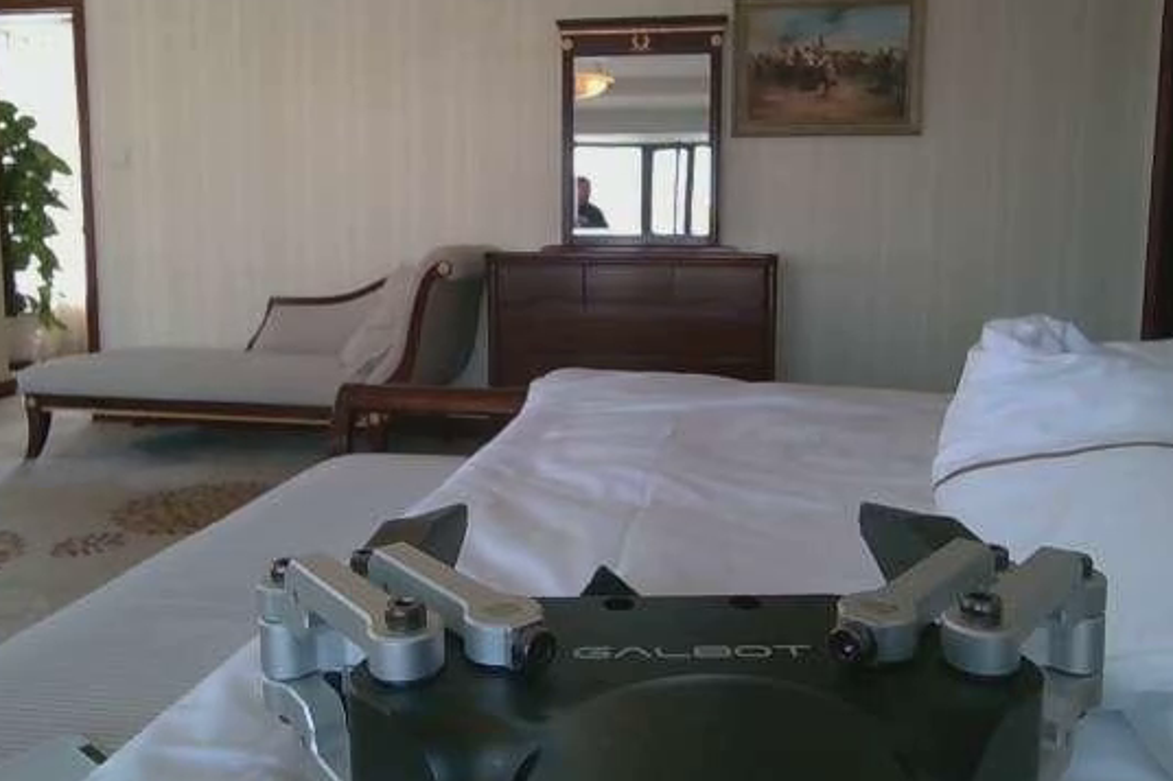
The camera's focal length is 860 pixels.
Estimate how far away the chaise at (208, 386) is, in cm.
352.2
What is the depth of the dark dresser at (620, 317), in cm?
340.7
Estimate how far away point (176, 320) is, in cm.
413.6
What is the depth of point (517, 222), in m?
3.892
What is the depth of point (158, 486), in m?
3.162
